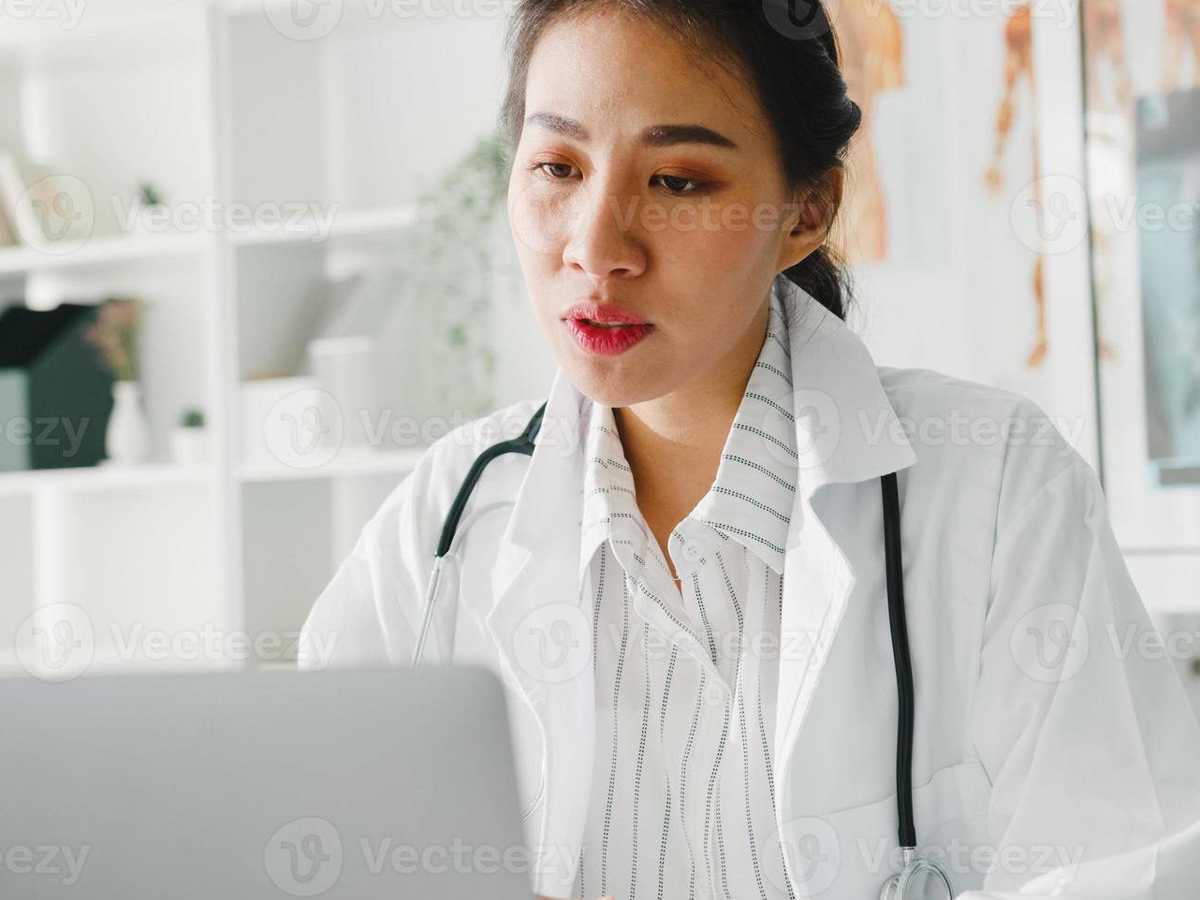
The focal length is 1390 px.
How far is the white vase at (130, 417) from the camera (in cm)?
269.5
